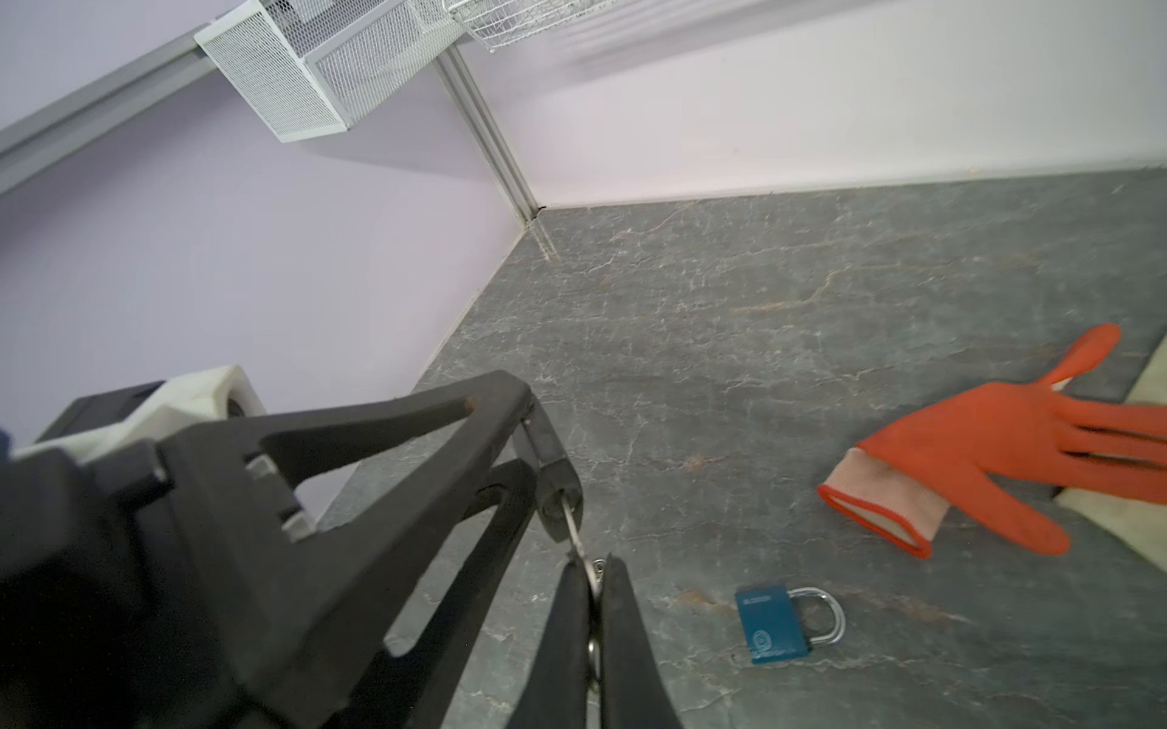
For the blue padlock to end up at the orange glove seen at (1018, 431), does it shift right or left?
right
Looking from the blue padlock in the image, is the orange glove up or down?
up
